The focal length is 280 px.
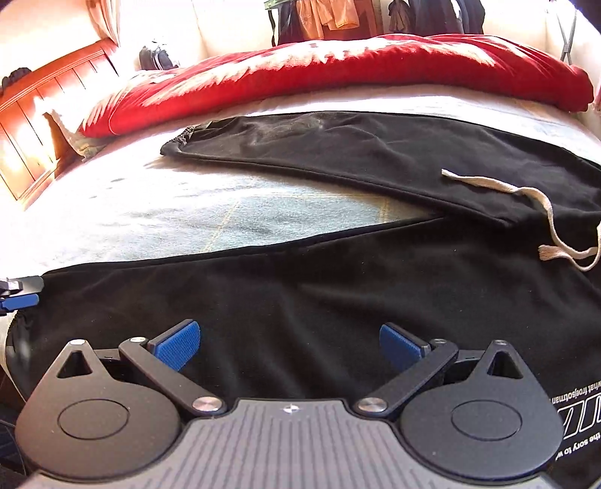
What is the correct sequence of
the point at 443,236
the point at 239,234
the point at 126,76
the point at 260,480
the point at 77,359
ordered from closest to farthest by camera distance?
the point at 260,480 < the point at 77,359 < the point at 443,236 < the point at 239,234 < the point at 126,76

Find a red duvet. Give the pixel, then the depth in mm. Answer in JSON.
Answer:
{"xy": [338, 72], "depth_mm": 556}

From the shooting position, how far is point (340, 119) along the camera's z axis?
0.42 m

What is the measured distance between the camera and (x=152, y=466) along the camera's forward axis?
35 mm

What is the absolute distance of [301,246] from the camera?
0.779ft

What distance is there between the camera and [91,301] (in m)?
0.25

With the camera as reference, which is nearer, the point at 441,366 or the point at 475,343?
the point at 441,366

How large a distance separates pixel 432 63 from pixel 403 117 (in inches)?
11.40

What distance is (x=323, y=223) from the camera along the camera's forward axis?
0.26m

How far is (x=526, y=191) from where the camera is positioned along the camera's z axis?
0.20 meters

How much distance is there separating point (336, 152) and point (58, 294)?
421 mm

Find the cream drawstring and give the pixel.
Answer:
(549, 208)

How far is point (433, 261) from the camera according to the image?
19.6cm

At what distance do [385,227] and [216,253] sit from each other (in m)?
0.15

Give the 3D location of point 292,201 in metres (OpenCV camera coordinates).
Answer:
(0.000, -0.061, 0.291)

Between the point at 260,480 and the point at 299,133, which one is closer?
the point at 260,480

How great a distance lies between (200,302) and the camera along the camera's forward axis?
0.22 meters

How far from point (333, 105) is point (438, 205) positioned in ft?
1.24

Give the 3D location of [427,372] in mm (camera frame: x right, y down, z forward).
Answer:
(38, 32, 68)

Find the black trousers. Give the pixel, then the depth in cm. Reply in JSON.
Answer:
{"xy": [338, 293], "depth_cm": 20.3}
